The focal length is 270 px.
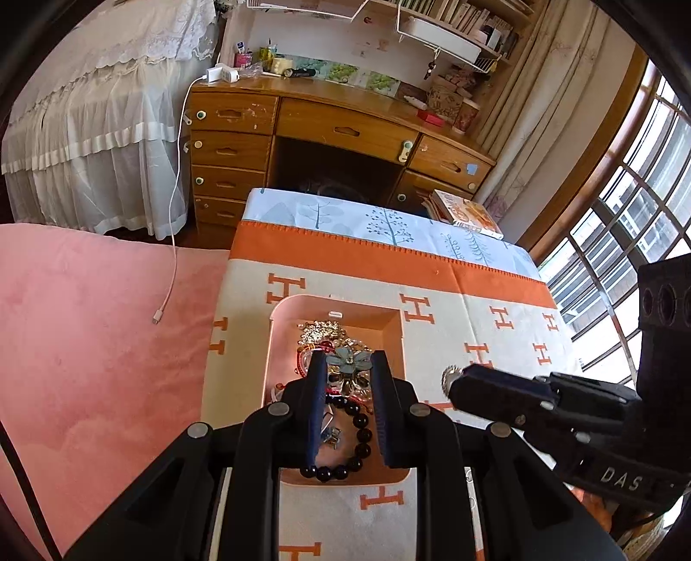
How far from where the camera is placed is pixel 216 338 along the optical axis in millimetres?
253

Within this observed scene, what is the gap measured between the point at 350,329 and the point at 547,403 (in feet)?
0.771

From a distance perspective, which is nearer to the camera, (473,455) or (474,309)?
(473,455)

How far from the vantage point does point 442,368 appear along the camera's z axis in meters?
0.306

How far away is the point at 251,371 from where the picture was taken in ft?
0.806

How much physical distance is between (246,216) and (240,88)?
64.9cm

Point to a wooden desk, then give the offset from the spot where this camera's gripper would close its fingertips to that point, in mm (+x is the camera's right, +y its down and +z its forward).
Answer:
(337, 138), offset (-23, -577, 689)

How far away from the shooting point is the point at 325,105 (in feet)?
2.349

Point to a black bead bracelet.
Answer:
(360, 436)

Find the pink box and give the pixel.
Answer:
(276, 327)

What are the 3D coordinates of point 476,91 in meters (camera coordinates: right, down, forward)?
(0.656, -1.000, 0.907)

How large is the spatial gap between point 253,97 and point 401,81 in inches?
31.67

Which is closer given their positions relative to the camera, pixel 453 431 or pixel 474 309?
pixel 453 431

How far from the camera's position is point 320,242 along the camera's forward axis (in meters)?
0.376

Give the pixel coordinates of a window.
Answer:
(638, 207)

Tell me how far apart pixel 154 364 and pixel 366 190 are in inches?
46.74

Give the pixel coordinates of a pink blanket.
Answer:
(87, 327)

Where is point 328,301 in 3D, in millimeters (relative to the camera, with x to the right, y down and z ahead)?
(-15, 8, 267)

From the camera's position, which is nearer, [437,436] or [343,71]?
[437,436]

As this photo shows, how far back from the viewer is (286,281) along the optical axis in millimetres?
321

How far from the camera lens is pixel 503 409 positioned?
0.095 meters

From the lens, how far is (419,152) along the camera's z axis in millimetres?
846

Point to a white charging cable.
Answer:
(172, 241)
